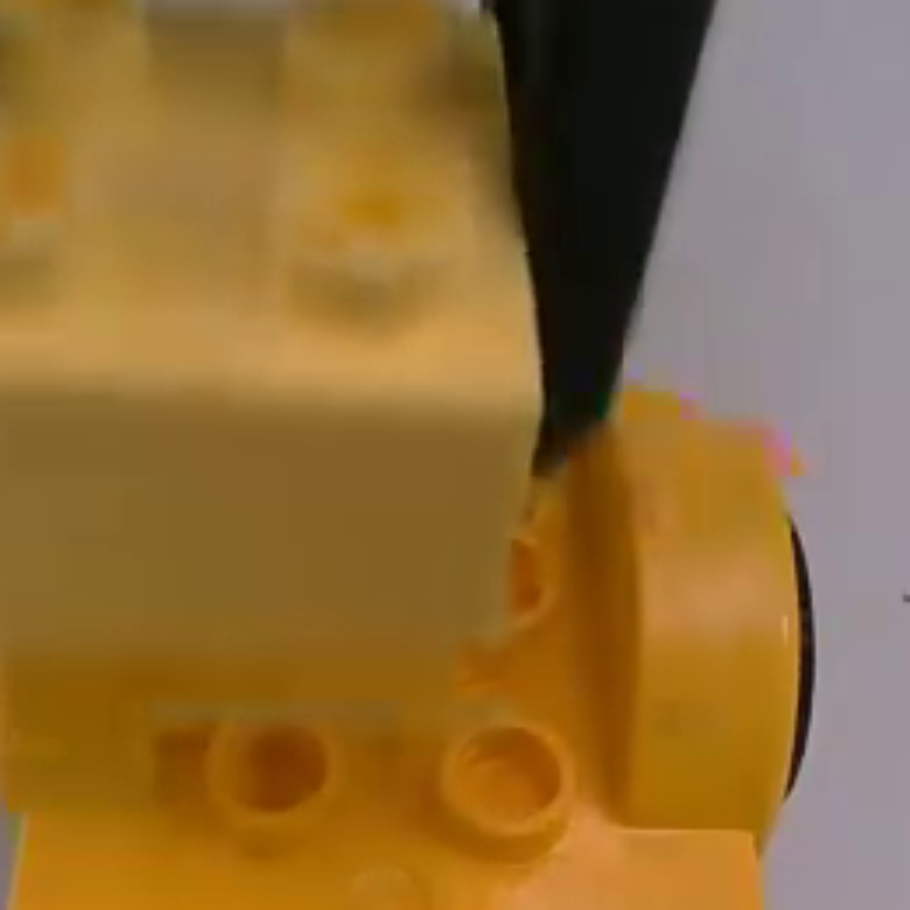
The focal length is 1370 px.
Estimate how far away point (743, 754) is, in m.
0.094
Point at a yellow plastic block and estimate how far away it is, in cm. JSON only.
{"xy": [169, 351], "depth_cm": 6.2}
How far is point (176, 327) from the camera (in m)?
0.062
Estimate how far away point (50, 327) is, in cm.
6.2
